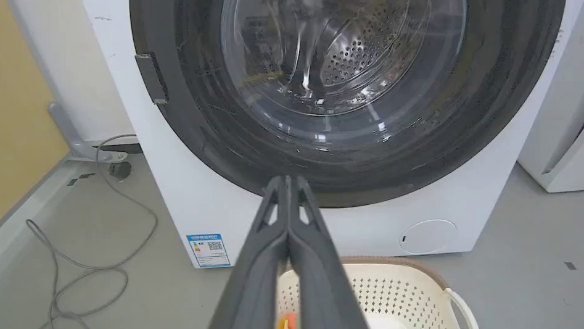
From where the camera stands, is the spot at pixel (355,77) or the spot at pixel (127,255) closer?
The spot at pixel (355,77) is closest.
What's the depth to the spot at pixel (542,318)? [inches] Round it.
It's roughly 21 inches from the lens.
Does the spot at pixel (193,15) lie farther from the camera than the spot at pixel (565,109)?
No.
what is distance between the spot at pixel (578,72) and the spot at pixel (542,318)
[inches] Round it.
My estimate is 21 inches.
